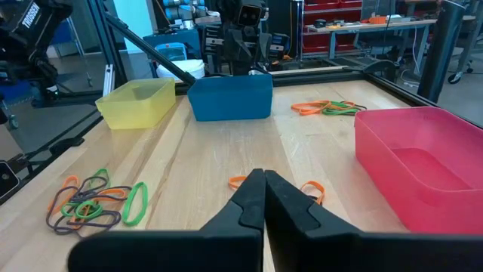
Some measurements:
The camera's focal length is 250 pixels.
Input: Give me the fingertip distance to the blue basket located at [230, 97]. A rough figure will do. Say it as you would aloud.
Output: Four hundred fifteen millimetres.
